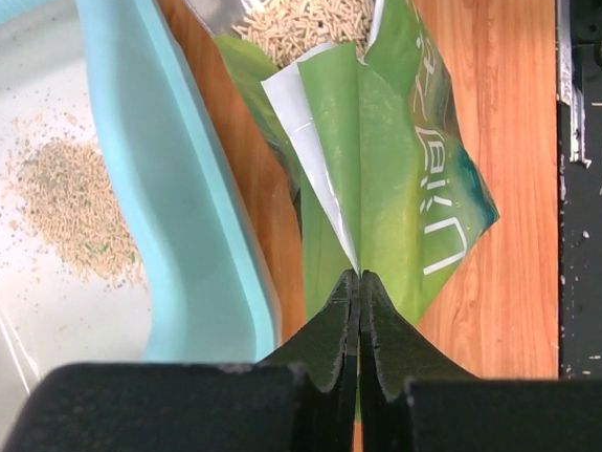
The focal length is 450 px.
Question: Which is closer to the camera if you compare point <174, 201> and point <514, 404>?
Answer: point <514, 404>

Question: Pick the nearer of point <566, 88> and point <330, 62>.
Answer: point <330, 62>

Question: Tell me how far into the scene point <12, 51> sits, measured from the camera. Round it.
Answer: 51 cm

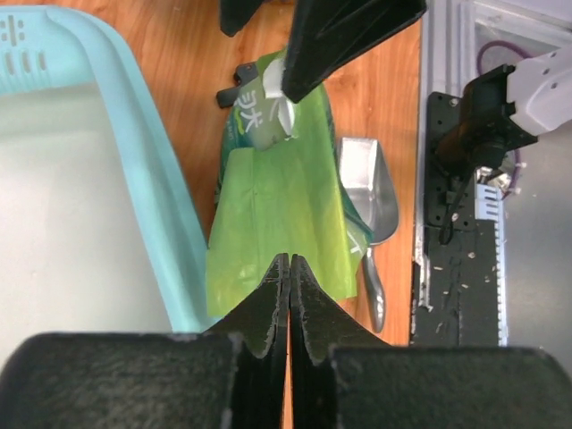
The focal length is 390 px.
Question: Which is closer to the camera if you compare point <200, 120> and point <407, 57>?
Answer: point <200, 120>

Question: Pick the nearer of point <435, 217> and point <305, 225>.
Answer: point <305, 225>

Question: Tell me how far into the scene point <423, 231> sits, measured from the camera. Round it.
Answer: 50 cm

